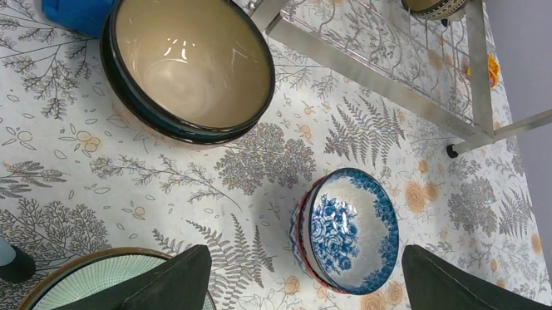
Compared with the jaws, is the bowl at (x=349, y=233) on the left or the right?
right
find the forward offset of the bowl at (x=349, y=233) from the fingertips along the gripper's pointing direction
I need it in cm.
14.2 cm
